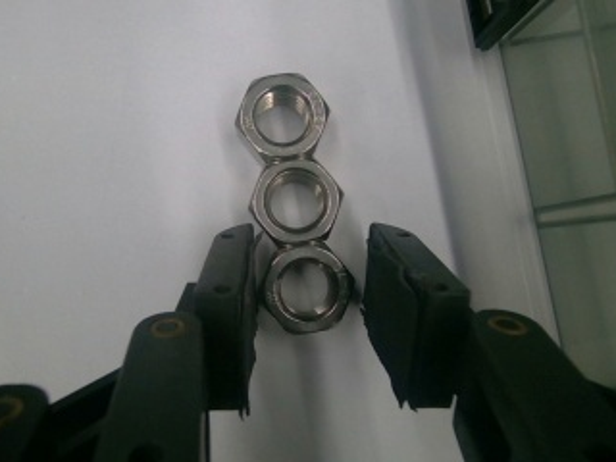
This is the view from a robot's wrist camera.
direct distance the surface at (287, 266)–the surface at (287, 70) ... 5.4 centimetres
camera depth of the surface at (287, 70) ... 11.4 centimetres
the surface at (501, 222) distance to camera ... 11.8 centimetres
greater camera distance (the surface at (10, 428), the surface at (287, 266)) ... the surface at (287, 266)
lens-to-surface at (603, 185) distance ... 11.8 centimetres
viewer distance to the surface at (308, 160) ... 10.3 centimetres
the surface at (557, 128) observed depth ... 11.8 centimetres
